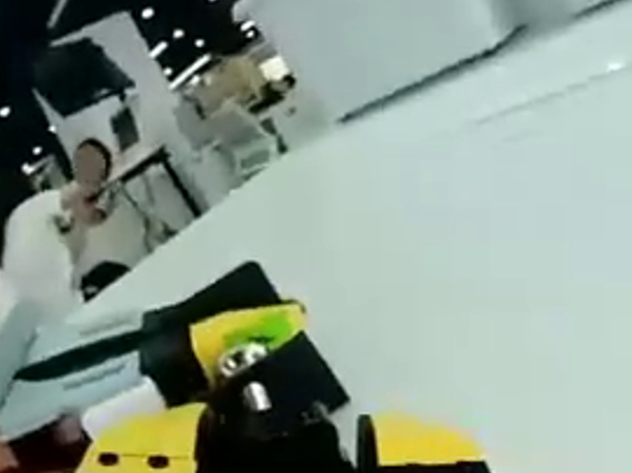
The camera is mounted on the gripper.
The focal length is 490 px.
depth of the spot at pixel (214, 12) (centimeters)	437.7
depth of the spot at pixel (228, 160) (centimeters)	332.9
depth of the spot at pixel (204, 436) (centimeters)	9.6
depth of the spot at pixel (366, 378) (centimeters)	18.2
depth of the spot at pixel (328, 43) (centimeters)	75.8
depth of the spot at pixel (371, 310) (centimeters)	22.8
distance the spot at pixel (228, 160) to the spot at pixel (214, 12) (centimeters)	198.7
the spot at pixel (443, 256) camera range (centimeters)	23.5
